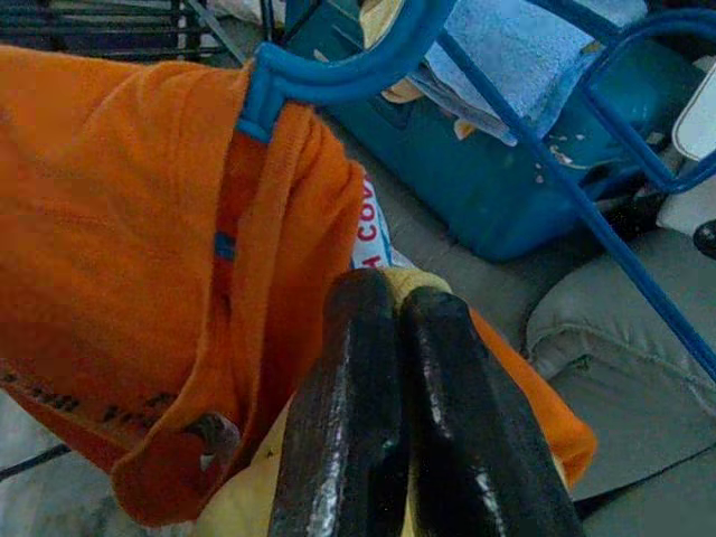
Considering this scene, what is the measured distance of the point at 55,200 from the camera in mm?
139

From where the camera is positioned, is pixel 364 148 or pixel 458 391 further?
pixel 364 148

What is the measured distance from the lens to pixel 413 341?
7.2 centimetres

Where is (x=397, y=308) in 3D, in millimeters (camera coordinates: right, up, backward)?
(7, -7, -86)

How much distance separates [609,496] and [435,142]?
50.5cm

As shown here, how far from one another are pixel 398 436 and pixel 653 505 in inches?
24.49

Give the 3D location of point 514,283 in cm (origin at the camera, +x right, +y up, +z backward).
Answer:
(18.9, -1.8, -56.9)

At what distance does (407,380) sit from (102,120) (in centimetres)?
10.4

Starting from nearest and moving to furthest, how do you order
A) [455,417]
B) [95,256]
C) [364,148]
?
[455,417], [95,256], [364,148]

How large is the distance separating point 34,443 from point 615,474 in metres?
0.836

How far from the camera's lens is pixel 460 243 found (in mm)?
610

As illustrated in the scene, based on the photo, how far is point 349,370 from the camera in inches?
2.62

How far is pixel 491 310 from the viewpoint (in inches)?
21.97

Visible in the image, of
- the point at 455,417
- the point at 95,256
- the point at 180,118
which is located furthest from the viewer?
the point at 95,256

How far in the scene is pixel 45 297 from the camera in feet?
0.529

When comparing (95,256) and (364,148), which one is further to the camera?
(364,148)

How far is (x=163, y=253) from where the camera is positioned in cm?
14.3

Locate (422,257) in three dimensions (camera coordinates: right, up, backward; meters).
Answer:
(0.081, 0.015, -0.620)

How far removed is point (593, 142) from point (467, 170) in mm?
144

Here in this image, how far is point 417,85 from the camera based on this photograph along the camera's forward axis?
19.87 inches

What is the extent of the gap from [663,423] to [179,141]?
1.800ft

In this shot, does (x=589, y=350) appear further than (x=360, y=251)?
Yes

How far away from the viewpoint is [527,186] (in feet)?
1.664
